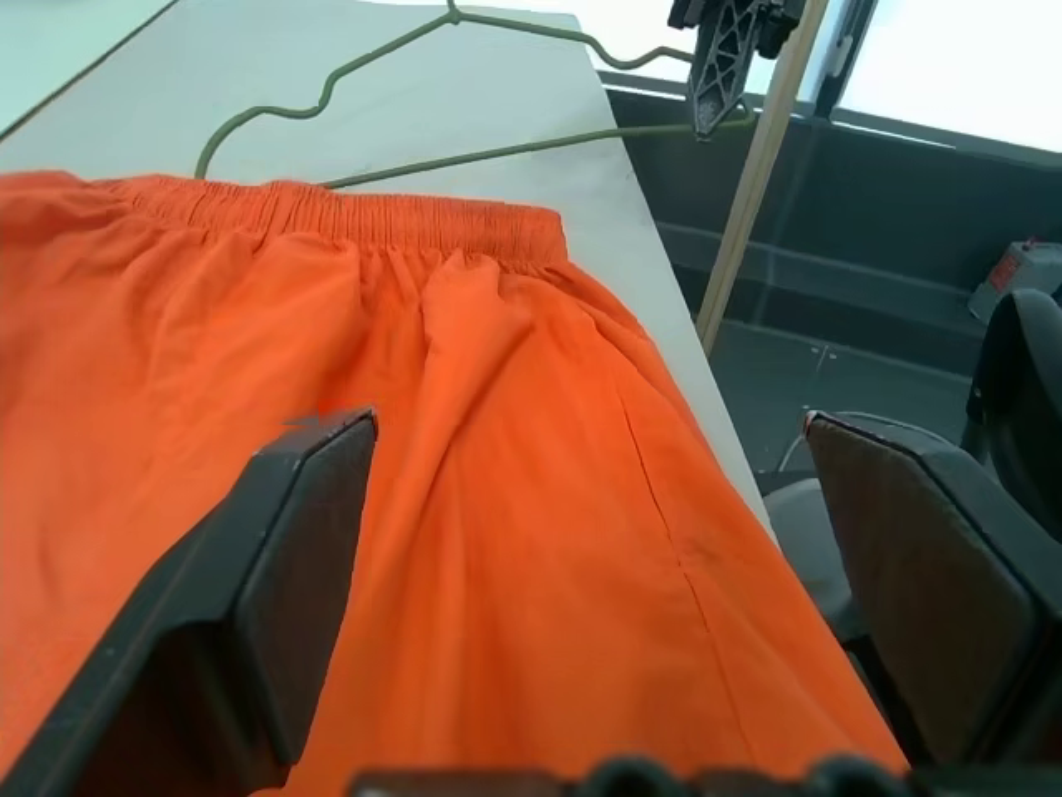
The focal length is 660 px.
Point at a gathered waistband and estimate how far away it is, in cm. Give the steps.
Position in the image: (500, 231)
Opposite edges: (112, 193), (563, 236)
Span in the image = sqrt((563 - 112)**2 + (236 - 193)**2) = 453 px
Real span ~ 20.8 cm
Distance from the camera = focal length * real span / span in the image = 660 * 20.8 / 453 = 30.3 cm
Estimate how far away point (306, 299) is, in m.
0.253
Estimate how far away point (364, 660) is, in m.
0.164
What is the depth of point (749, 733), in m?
0.156
